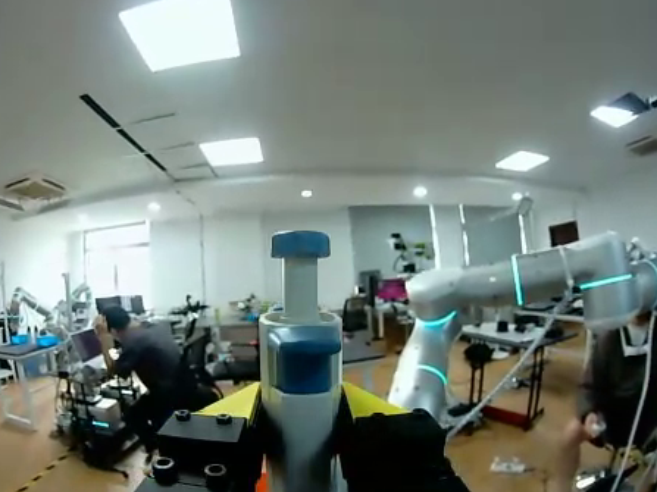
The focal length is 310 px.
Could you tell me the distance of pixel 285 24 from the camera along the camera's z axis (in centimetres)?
142.3

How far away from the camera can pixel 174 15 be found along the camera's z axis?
43.34 inches

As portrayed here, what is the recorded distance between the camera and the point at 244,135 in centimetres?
278.2

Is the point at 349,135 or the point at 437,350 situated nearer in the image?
the point at 437,350

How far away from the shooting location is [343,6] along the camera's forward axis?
1318 millimetres

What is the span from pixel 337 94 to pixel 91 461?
3381 millimetres

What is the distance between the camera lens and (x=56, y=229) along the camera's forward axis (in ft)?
13.652

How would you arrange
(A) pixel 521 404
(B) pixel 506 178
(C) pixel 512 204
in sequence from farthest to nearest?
1. (C) pixel 512 204
2. (B) pixel 506 178
3. (A) pixel 521 404

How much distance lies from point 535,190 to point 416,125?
3318 millimetres

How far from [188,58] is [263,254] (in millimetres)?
4009

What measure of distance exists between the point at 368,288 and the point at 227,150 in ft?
11.371

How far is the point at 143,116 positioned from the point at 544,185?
5836mm

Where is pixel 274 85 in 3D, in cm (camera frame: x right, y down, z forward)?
(-37.0, -118.4, 205.2)

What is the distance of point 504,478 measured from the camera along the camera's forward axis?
1.255 meters

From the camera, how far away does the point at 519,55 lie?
1.585 meters

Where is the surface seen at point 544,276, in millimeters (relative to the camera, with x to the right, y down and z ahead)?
(422, 50, 499)

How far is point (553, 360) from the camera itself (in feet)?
10.021

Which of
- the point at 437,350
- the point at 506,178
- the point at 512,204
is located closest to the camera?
the point at 437,350

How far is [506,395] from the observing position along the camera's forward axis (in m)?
2.473

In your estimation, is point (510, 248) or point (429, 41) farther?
point (510, 248)

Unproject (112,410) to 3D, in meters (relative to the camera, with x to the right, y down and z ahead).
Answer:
(-1.748, 1.332, 1.833)

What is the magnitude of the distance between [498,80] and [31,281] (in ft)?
21.437

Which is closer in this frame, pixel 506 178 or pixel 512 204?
pixel 506 178
